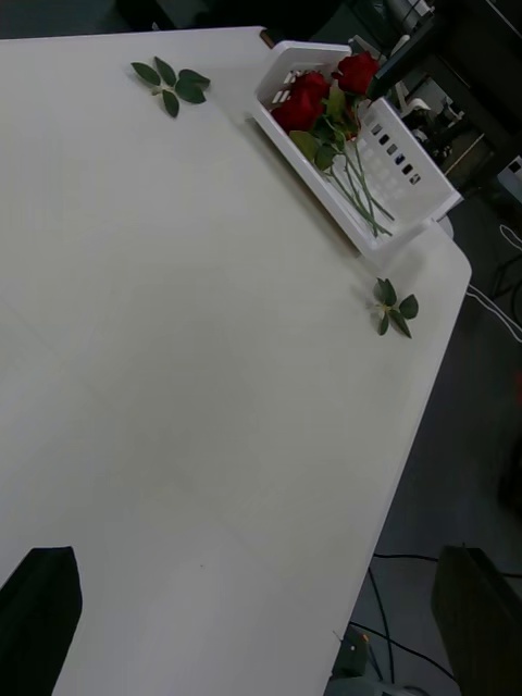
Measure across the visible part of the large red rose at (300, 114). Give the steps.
True size ≈ 6.2 cm
Opposite edges: (288, 99), (311, 127)
Size in pixels = √((311 − 288)² + (127 − 99)²) = 36 px
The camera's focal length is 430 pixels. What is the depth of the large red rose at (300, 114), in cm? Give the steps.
Depth = focal length × true size ÷ size in pixels = 430 × 6.2 ÷ 36 = 74.1 cm
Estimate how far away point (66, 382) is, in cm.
37.4
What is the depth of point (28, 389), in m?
0.354
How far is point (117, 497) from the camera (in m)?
0.356
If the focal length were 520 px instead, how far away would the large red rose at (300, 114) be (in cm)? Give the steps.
Depth = focal length × true size ÷ size in pixels = 520 × 6.2 ÷ 36 = 89.6 cm
